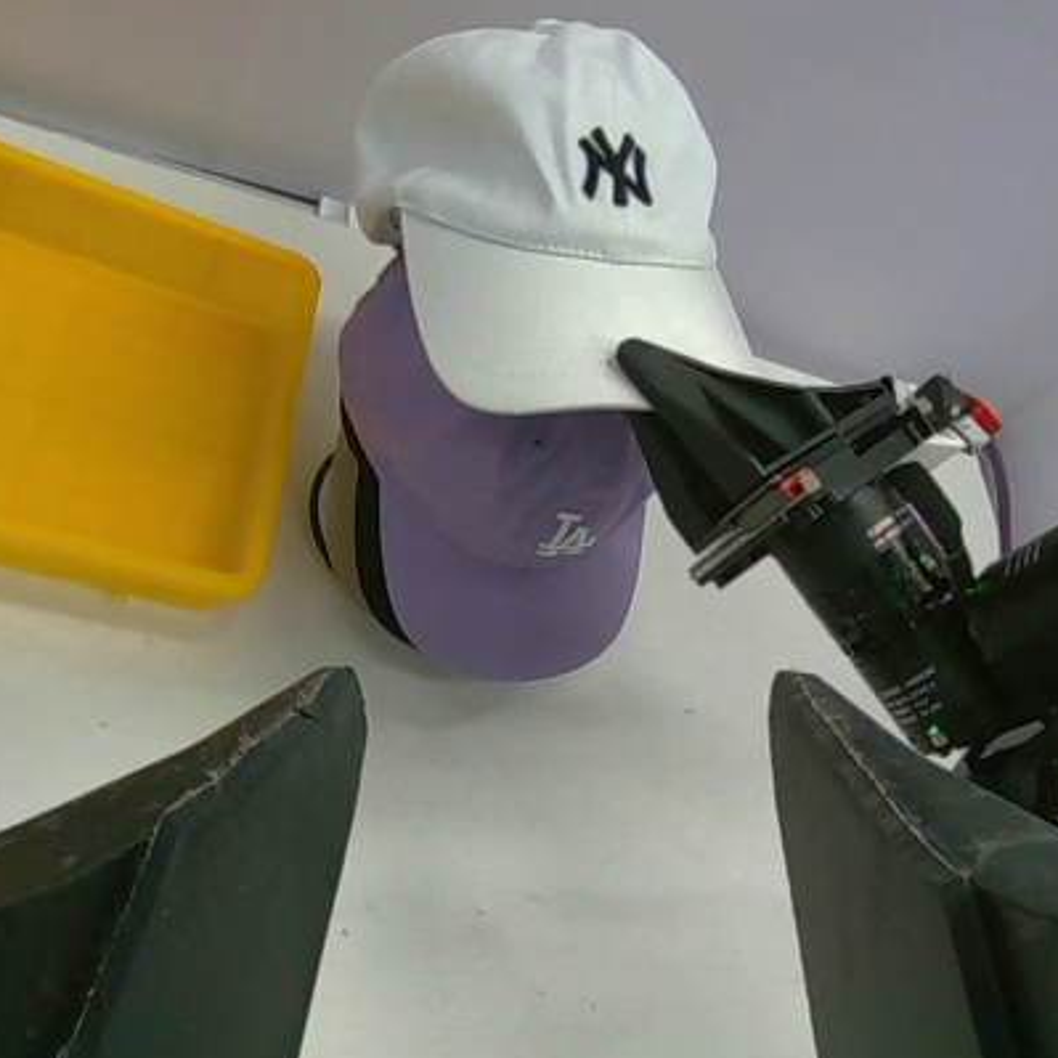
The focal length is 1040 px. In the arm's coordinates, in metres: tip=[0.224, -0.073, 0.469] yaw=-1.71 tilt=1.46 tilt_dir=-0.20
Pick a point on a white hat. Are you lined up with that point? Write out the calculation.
White hat: at (534, 157)
Where the gripper would land if it went straight down: (88, 1054)
Error right in the picture: about 0.048 m
Error up in the picture: about 0.307 m
Picture right, in the arm's axes = (cos(yaw), sin(yaw)) = (cos(-1.71), sin(-1.71)) = (-0.139, -0.990)
Picture up, in the arm's axes = (-sin(yaw), cos(yaw)) = (0.990, -0.139)
Move = error right * picture right + error up * picture up = 0.048 * (-0.139, -0.990) + 0.307 * (0.990, -0.139) = (0.297, -0.090) m
Target = tip + move = (0.224, -0.073) + (0.297, -0.090) = (0.521, -0.163) m
Distance to move = sqrt(0.297^2 + (-0.090)^2) = 0.310 m
Lined up (within 0.02 m)? 0.310 >= 0.02, so no
